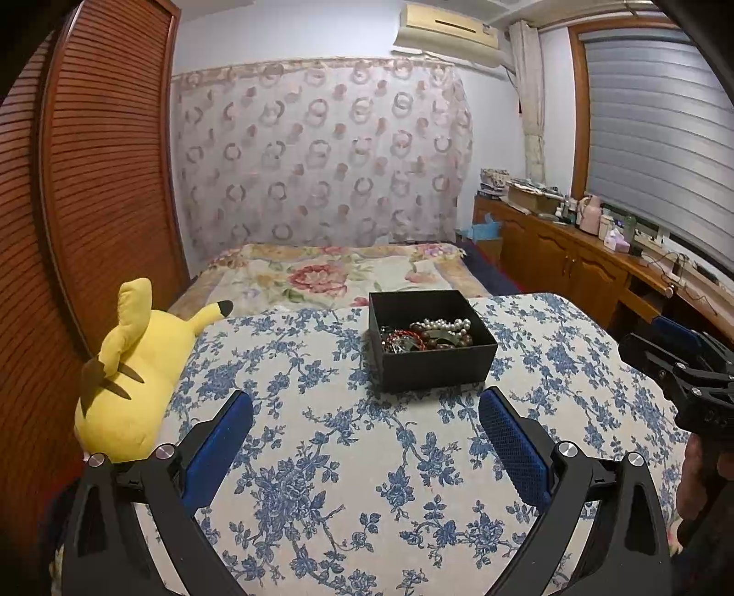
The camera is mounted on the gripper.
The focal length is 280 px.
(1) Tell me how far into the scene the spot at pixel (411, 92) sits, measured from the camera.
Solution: 163 cm
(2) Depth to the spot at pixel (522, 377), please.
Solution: 31 cm
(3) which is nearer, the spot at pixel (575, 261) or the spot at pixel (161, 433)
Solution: the spot at pixel (161, 433)
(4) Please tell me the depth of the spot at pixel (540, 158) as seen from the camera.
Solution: 165 cm
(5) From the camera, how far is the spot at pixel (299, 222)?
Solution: 204 cm
